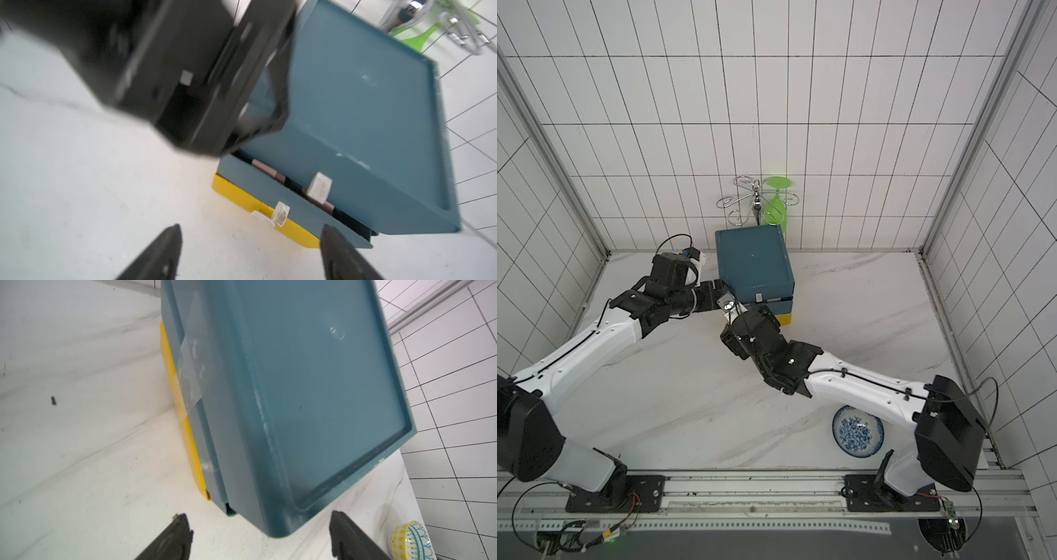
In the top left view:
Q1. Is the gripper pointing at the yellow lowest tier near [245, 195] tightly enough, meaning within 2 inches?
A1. No

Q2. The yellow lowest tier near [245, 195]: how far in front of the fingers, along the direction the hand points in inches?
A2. 5.7

